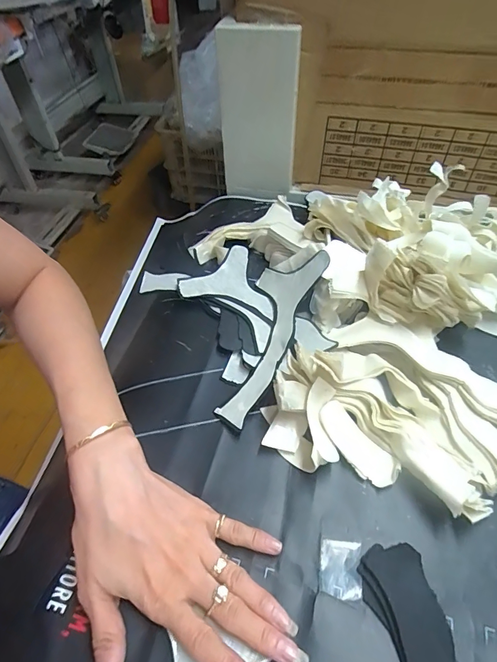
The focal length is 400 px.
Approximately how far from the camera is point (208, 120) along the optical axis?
4.317 ft

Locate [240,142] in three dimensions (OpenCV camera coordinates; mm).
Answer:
(-11, -264, 558)

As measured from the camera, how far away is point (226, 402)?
0.364 metres

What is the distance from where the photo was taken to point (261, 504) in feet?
1.001

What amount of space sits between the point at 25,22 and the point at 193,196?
0.728 m

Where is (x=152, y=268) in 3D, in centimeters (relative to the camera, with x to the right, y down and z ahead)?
(-11.4, -7.5, 47.4)

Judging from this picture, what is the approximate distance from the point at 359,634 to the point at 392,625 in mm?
22

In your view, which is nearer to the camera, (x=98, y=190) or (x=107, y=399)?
(x=107, y=399)

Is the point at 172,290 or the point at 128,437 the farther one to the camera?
the point at 172,290

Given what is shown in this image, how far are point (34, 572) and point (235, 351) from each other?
0.234m

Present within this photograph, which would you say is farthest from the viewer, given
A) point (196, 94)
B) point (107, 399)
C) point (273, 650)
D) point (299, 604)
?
point (196, 94)

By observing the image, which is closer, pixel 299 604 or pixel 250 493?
pixel 299 604

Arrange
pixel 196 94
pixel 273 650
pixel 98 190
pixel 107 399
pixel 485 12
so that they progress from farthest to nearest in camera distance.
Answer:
1. pixel 98 190
2. pixel 196 94
3. pixel 485 12
4. pixel 107 399
5. pixel 273 650

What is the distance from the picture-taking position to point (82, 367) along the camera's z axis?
0.321m

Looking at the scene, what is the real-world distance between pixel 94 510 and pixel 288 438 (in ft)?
0.511

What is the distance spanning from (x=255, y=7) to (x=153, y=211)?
4.862ft

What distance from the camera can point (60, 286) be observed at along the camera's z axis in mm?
368

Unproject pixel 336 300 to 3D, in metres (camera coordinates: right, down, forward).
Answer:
(0.085, -0.029, 0.383)

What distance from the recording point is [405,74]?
0.469m

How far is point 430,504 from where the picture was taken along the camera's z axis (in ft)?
1.003

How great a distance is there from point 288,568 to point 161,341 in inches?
9.33

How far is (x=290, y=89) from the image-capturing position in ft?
1.611

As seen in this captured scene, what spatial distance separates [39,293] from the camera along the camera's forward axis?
1.170 ft
